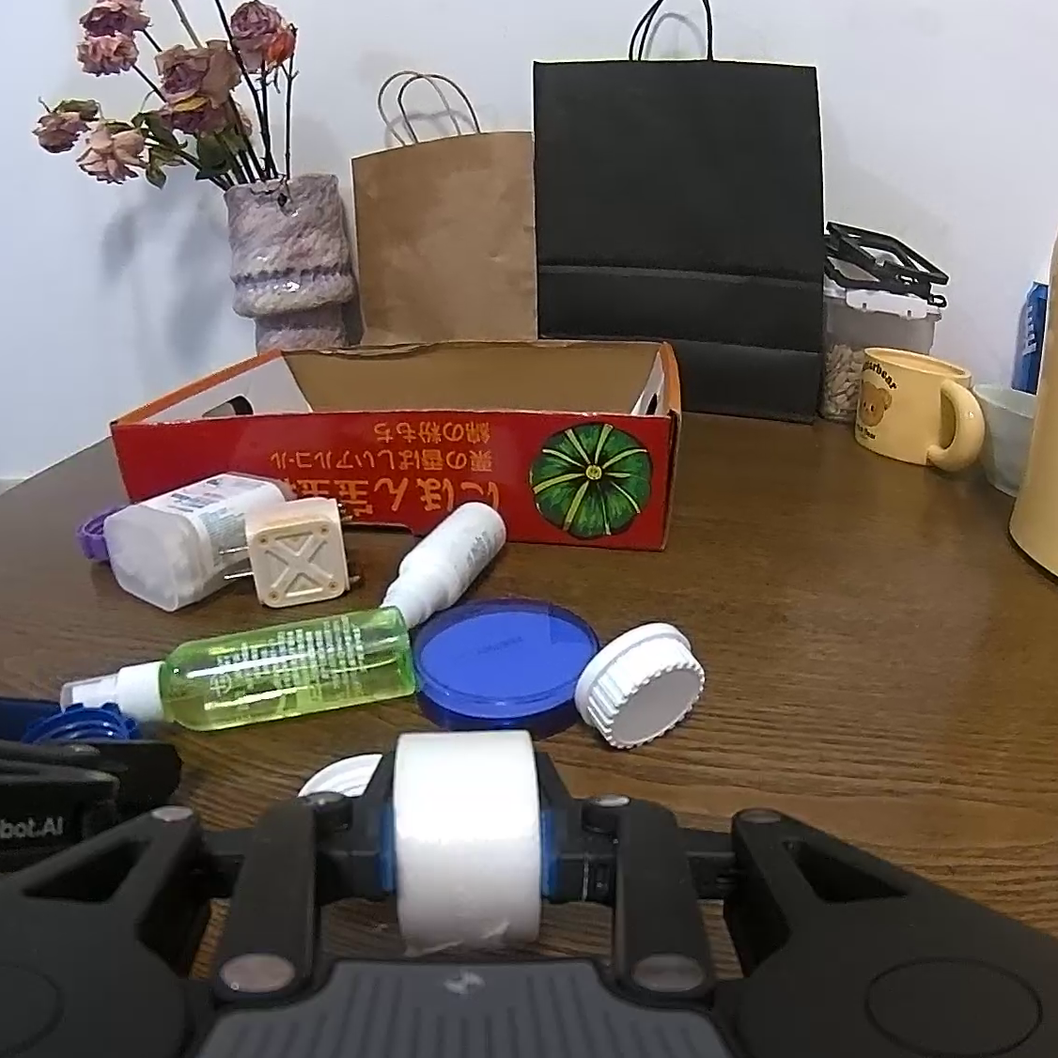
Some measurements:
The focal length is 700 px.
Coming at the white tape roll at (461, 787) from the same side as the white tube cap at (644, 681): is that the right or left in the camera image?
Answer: right
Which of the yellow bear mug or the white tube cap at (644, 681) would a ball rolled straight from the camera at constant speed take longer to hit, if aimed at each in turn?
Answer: the yellow bear mug
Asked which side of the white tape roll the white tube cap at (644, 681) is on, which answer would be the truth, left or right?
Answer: right
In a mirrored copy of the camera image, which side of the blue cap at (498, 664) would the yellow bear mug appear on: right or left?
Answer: left
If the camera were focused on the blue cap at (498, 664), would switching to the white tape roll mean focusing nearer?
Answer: yes
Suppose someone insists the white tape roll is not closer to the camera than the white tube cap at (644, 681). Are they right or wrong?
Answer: wrong
